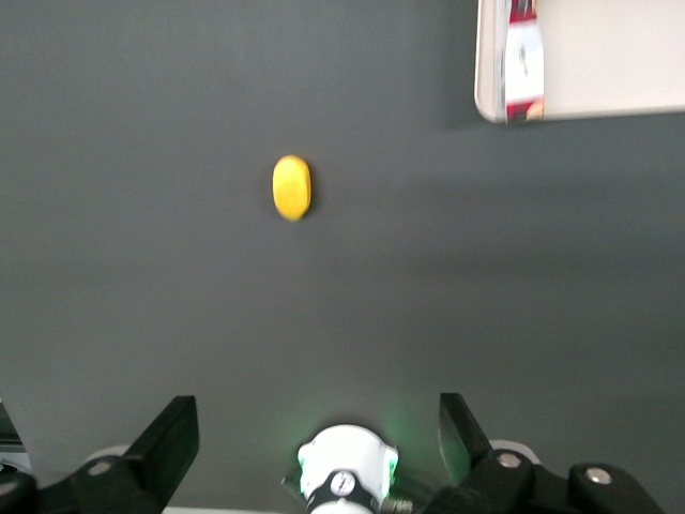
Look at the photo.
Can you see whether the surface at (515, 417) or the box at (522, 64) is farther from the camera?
The surface at (515, 417).

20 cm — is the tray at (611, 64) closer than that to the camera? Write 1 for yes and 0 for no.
0

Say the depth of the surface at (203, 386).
74.4 cm.

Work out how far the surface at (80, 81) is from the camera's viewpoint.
55.3 cm.

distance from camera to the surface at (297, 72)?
52.7 cm.

